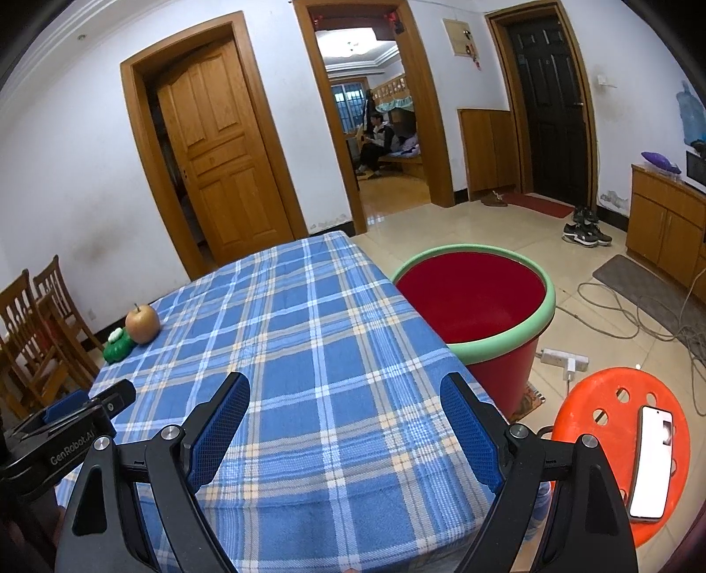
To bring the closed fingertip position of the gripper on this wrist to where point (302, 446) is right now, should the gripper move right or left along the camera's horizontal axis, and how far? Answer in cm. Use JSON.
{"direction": "left", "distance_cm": 3.6}

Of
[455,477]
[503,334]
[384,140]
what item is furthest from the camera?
[384,140]

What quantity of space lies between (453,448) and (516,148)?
2.984 metres

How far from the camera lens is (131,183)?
52.61 inches

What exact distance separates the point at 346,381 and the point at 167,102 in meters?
2.561

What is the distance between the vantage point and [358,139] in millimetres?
4242

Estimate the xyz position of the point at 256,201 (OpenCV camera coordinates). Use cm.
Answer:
(-71.7, -79.6, 197.9)

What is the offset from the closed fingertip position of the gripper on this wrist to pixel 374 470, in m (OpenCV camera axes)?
(0.018, 0.080, 0.033)

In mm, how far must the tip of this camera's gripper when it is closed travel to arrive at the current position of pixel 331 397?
108

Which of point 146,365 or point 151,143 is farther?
point 151,143

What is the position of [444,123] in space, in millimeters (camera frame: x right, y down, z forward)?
(820, -1504, 1834)

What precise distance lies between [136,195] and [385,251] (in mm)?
1832

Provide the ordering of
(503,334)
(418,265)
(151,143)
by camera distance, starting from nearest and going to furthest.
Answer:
1. (503,334)
2. (418,265)
3. (151,143)

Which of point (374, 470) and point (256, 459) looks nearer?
point (374, 470)

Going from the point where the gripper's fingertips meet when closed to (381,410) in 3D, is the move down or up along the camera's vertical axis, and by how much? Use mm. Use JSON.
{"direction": "down", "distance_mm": 50}

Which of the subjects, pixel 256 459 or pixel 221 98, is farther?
pixel 221 98

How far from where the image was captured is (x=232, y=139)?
168.8 centimetres

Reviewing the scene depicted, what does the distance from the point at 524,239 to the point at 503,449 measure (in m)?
1.832

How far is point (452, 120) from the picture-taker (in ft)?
5.998

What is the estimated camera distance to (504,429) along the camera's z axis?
7.0cm

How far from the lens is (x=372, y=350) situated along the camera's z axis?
0.864ft

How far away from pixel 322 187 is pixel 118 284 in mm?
1809

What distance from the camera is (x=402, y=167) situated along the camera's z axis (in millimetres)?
3972

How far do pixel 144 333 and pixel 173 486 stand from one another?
440 mm

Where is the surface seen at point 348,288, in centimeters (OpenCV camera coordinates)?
(0.2, -1.8, 37.2)

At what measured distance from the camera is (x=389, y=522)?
0.416ft

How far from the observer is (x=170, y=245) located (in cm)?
166.2
